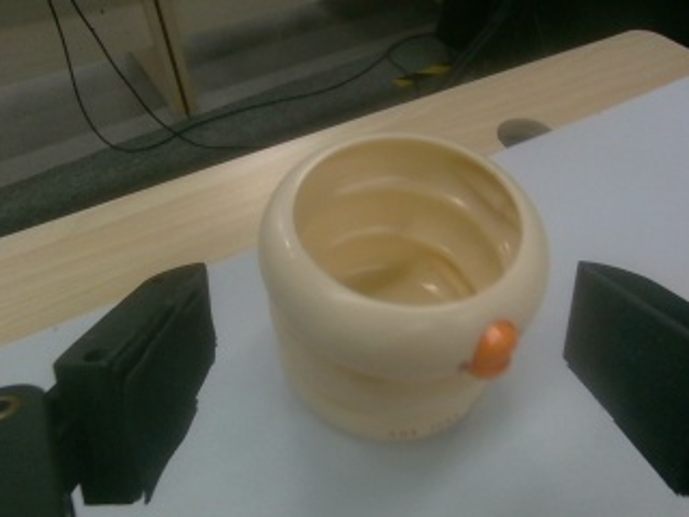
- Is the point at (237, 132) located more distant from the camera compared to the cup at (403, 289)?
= yes
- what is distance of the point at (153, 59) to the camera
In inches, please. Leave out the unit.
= 50.8
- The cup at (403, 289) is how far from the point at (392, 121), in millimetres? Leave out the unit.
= 211
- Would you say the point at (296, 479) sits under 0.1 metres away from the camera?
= no
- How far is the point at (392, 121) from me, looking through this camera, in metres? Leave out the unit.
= 0.386
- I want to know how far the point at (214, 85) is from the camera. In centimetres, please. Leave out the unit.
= 152.0
